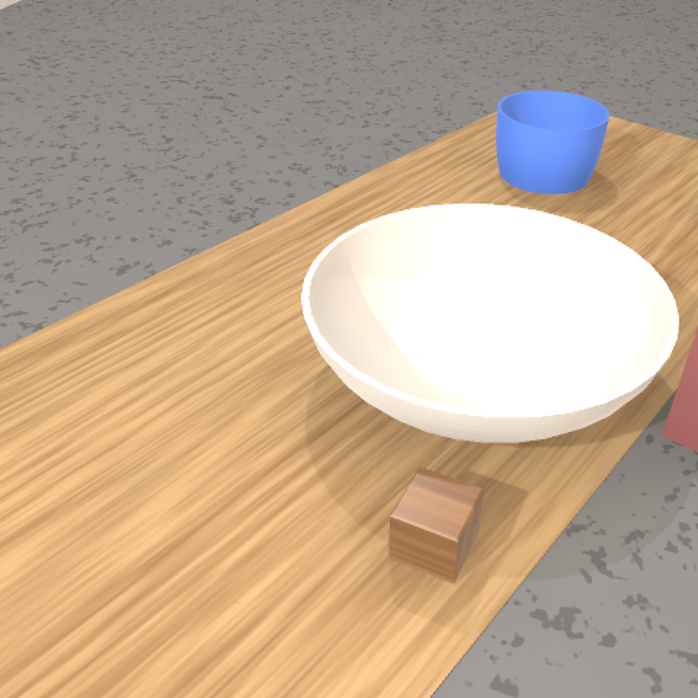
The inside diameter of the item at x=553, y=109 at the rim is 0.07 meters.
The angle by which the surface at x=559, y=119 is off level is 86 deg.
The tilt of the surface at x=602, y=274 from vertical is 28 deg.
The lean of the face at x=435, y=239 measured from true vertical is 28 deg.
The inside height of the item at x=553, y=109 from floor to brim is 0.04 meters.
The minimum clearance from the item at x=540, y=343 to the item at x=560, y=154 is 0.11 meters.
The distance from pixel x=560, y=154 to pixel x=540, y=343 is 0.17 meters.
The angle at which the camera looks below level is 38 deg.
